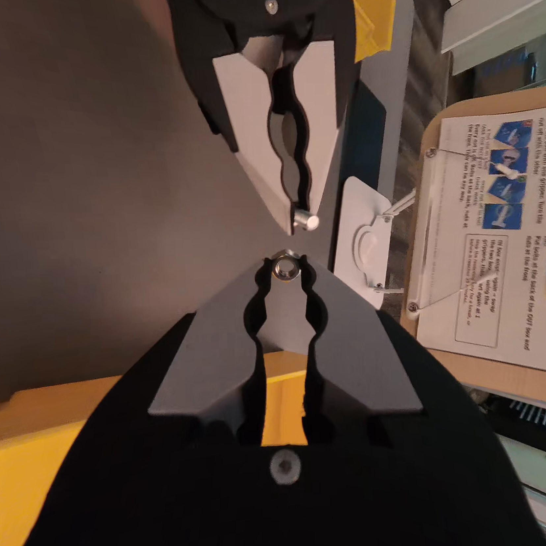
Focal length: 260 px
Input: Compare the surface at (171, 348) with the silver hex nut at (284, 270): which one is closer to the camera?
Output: Of the two, the surface at (171, 348) and the silver hex nut at (284, 270), the one nearest the camera is the surface at (171, 348).
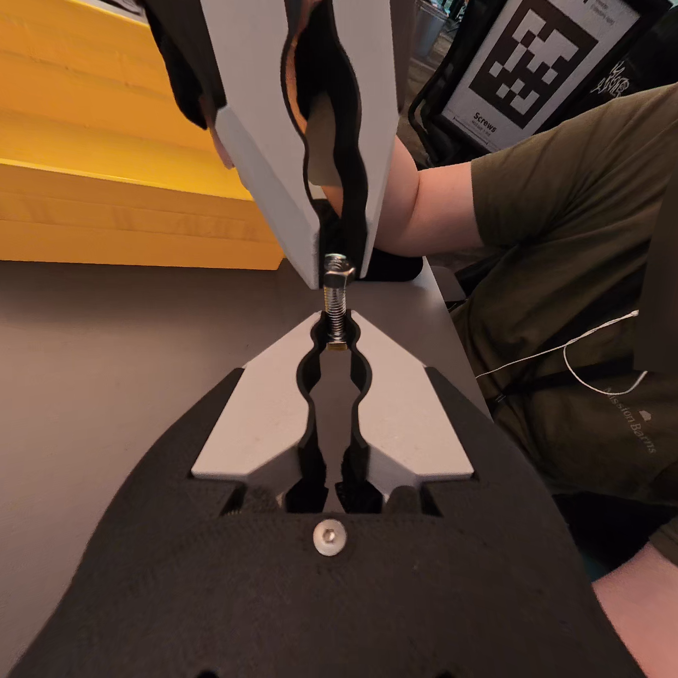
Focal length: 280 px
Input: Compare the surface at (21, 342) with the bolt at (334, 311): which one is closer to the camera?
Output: Of the two, the surface at (21, 342) and the bolt at (334, 311), the one nearest the camera is the bolt at (334, 311).
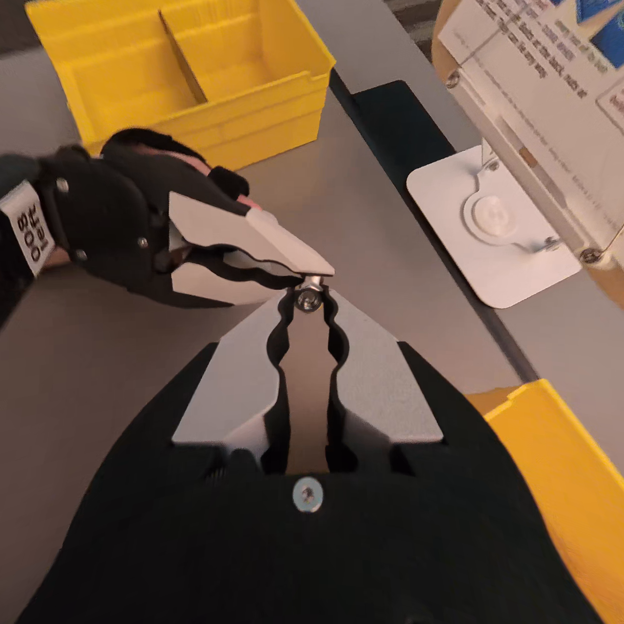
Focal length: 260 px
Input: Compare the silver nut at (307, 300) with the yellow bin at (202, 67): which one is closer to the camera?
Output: Of the two, the silver nut at (307, 300) and the yellow bin at (202, 67), the one nearest the camera is the silver nut.
